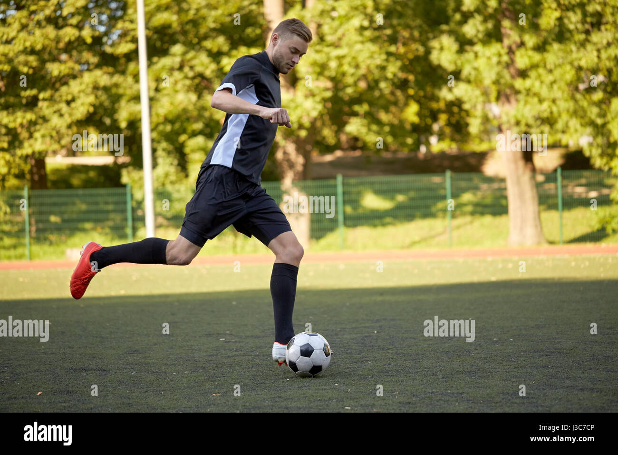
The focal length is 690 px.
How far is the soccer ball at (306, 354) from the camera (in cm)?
447.3
